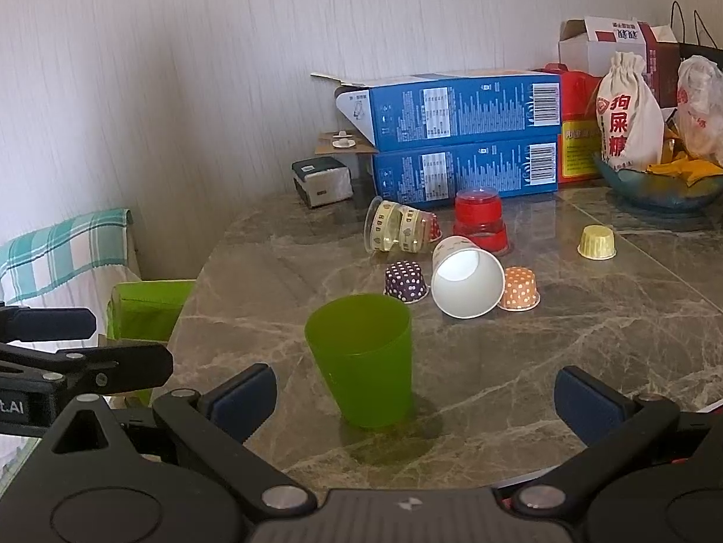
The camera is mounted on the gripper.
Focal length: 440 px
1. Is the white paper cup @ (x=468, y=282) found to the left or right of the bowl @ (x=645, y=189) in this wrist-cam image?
left
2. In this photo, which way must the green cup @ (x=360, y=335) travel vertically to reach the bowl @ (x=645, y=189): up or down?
up
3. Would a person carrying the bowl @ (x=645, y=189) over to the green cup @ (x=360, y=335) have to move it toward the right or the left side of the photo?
left
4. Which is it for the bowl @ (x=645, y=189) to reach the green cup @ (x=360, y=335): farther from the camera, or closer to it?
closer
